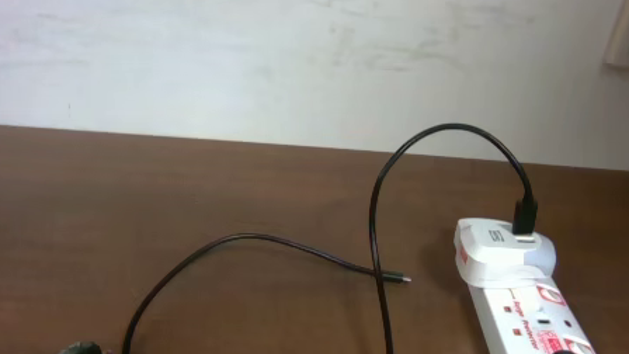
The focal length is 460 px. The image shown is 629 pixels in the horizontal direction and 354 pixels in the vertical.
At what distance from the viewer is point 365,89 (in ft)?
1.92

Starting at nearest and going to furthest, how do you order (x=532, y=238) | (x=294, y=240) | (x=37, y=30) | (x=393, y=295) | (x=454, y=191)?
(x=532, y=238) < (x=393, y=295) < (x=294, y=240) < (x=454, y=191) < (x=37, y=30)

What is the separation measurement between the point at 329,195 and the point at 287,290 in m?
0.16

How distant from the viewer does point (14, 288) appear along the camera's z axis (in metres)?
0.35

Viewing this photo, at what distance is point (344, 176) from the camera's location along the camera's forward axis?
1.817 feet

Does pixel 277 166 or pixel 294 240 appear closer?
pixel 294 240

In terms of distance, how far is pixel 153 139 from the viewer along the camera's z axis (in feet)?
2.06

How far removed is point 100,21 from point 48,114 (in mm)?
154

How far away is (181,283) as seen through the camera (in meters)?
0.37

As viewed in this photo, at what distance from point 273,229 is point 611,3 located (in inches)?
18.22

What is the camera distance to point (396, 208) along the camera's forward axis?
1.620ft

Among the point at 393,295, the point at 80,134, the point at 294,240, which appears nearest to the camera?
the point at 393,295

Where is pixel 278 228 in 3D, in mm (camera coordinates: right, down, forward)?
(-35, 51, 449)

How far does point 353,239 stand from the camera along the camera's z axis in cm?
43.7

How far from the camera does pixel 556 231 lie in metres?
0.46

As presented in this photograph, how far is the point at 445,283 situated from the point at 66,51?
53.2 centimetres

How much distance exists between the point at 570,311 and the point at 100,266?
389 millimetres

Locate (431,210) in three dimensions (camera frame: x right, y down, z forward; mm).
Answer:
(128, 37, 494)

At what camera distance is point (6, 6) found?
1.868 ft

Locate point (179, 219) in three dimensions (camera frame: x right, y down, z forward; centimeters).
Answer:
(-13.4, 4.3, 45.4)

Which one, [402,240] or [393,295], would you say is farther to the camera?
[402,240]

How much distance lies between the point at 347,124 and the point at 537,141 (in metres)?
0.25

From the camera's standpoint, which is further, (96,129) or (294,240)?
(96,129)
